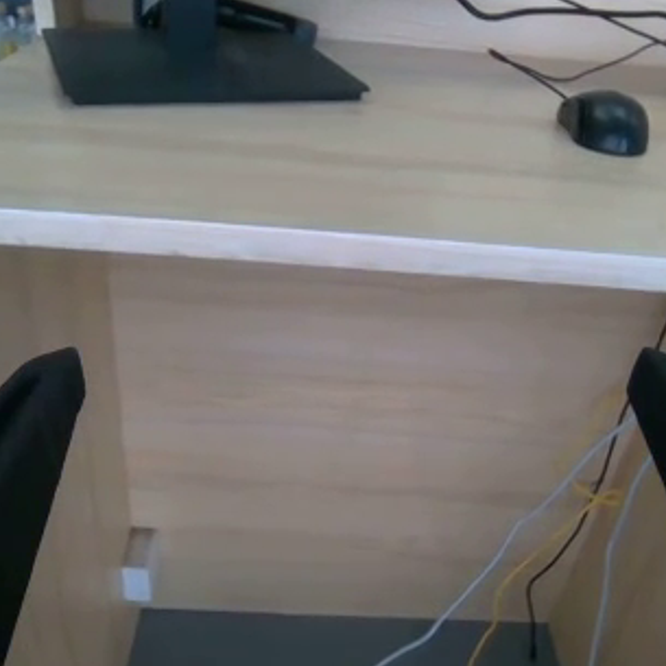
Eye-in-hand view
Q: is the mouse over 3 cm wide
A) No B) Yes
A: B
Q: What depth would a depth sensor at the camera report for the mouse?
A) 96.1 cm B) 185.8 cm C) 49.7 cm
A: C
